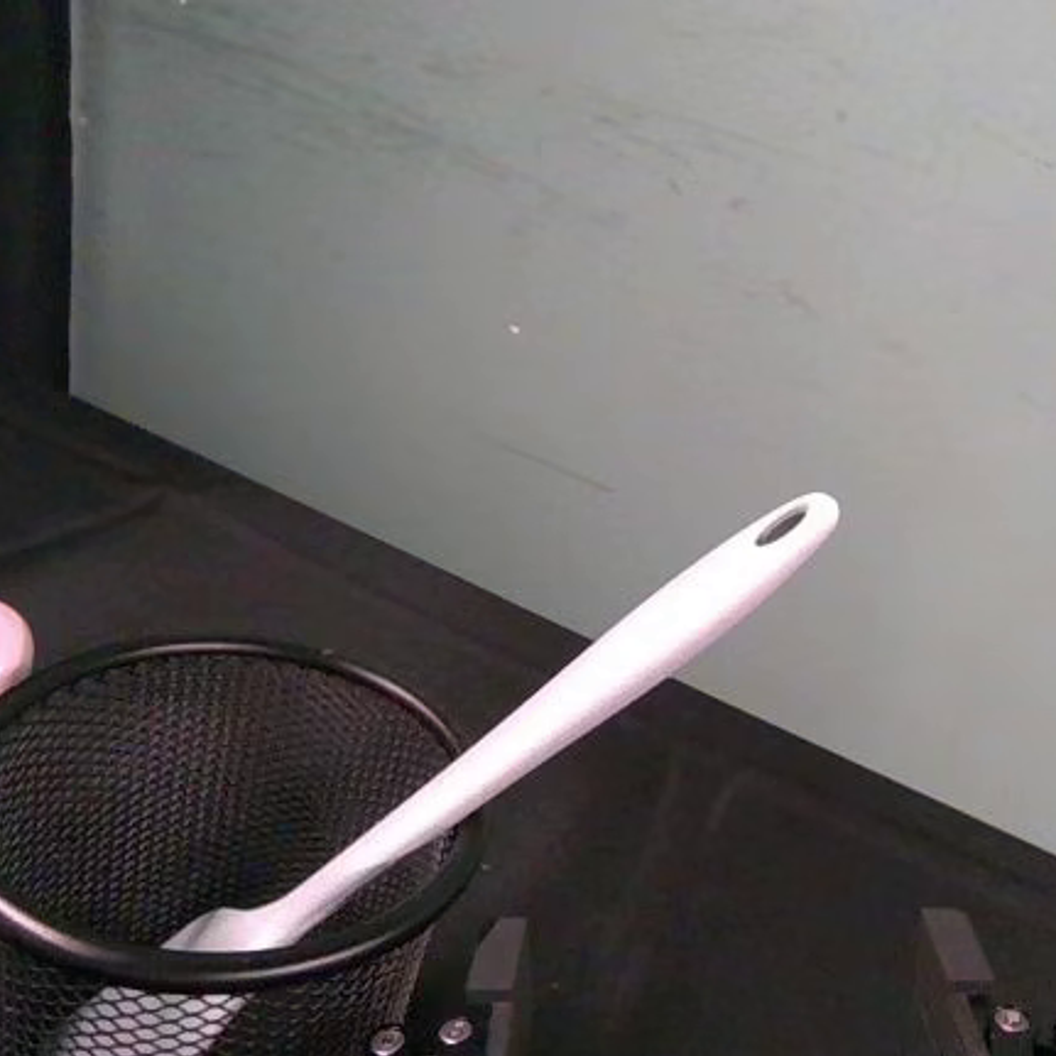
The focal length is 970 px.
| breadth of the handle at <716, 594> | 1.1 centimetres. |
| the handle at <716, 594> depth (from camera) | 16.8 centimetres. |
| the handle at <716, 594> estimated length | 12.9 centimetres. |
